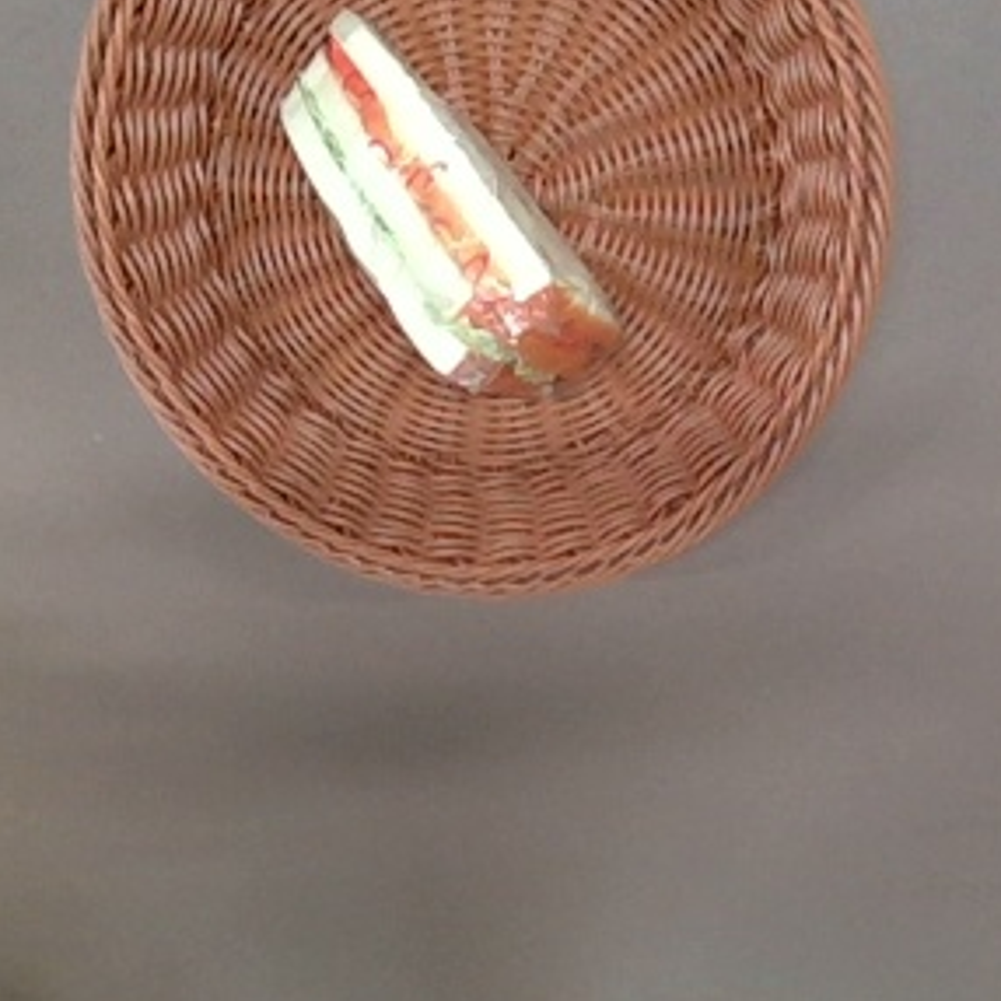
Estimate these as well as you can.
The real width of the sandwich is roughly 5.9 centimetres.
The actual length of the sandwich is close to 14.2 centimetres.
